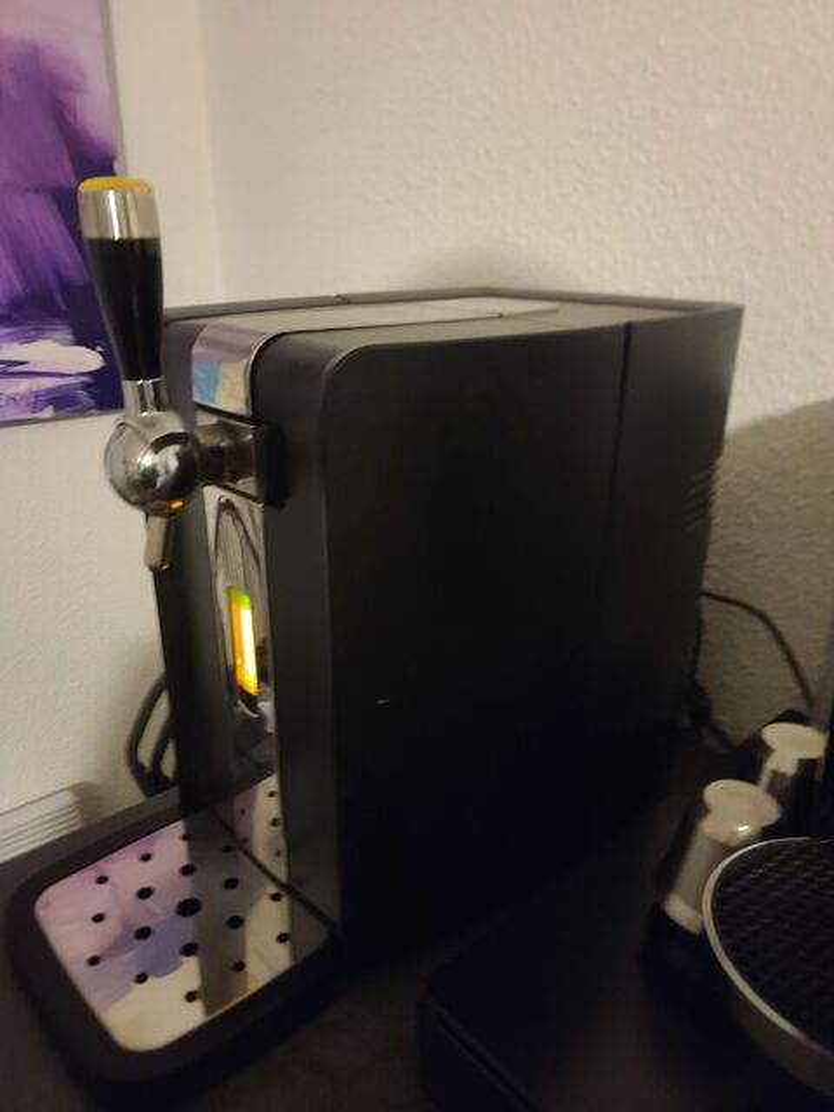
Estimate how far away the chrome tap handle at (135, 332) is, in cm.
40.1
